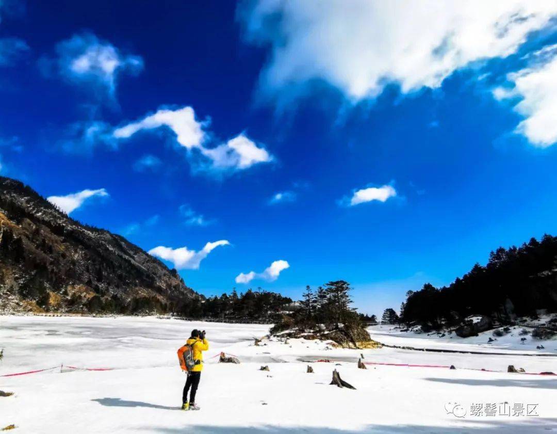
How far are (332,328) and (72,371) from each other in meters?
27.0

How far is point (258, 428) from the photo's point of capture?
21.2 feet

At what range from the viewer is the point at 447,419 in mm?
7598

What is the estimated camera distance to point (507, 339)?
1806 inches

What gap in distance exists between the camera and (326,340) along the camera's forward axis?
32812mm

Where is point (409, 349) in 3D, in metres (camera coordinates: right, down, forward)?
(14.36, 14.50, 35.53)

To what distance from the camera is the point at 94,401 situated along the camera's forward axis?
8.66m

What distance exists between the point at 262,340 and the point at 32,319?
164ft

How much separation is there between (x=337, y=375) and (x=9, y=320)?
63.5m

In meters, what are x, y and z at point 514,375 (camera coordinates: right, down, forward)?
(11.81, 7.91, 16.22)

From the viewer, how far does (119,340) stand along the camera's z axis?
29.6 meters

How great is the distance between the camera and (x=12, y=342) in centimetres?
2519

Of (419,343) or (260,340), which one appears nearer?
(260,340)

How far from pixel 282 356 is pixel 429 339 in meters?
49.4

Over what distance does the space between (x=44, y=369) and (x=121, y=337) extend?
58.7 ft

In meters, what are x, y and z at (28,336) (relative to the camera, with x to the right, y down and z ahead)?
(-22.66, 10.83, 29.39)

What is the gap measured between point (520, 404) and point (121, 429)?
1037 centimetres

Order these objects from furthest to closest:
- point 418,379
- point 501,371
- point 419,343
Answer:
point 419,343, point 501,371, point 418,379

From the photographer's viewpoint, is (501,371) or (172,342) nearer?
(501,371)

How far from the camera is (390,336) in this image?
2653 inches

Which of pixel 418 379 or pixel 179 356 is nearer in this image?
pixel 179 356

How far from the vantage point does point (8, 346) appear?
2292 cm

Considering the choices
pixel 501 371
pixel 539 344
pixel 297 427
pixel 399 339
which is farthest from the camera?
pixel 399 339
